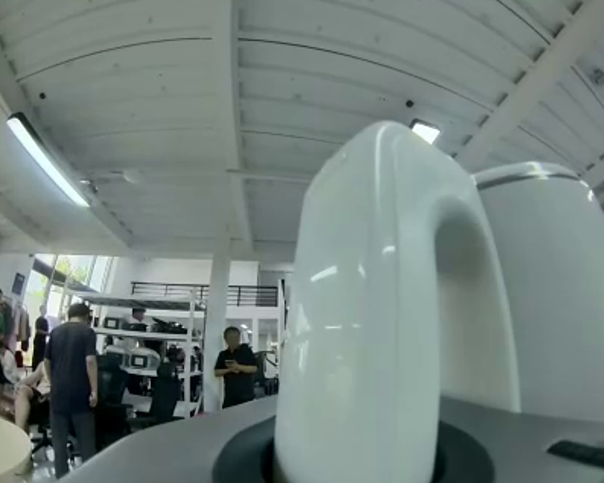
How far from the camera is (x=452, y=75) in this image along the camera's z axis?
1180 millimetres

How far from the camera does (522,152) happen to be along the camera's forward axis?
158.1cm

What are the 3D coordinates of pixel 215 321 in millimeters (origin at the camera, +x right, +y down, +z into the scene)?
(-1109, 972, 2715)

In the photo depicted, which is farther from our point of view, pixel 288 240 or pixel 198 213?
pixel 288 240

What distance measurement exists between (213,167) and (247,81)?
2.952ft

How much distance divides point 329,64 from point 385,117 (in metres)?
0.574

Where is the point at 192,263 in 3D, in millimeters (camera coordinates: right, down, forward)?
(-2935, 537, 5933)

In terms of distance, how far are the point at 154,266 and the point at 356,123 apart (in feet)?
20.638

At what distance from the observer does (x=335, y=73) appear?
51.46 inches

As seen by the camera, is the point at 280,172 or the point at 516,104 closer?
the point at 516,104

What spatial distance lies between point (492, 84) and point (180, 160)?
254.8cm

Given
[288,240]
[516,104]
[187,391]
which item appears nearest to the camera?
[516,104]

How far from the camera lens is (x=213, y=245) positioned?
3.212 meters

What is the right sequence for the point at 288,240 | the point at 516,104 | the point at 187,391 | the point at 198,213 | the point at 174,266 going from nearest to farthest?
the point at 516,104 < the point at 187,391 < the point at 198,213 < the point at 288,240 < the point at 174,266

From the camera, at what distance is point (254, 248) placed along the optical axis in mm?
3266

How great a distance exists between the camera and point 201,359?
8.419 feet

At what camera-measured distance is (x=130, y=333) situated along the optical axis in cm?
213.0

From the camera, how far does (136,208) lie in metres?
2.522

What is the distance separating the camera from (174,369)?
1772 mm

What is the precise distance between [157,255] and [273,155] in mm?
2442

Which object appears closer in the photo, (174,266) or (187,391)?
(187,391)

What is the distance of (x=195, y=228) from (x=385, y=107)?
2604 millimetres

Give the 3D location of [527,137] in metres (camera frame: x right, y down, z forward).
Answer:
(1.988, -1.052, 1.427)
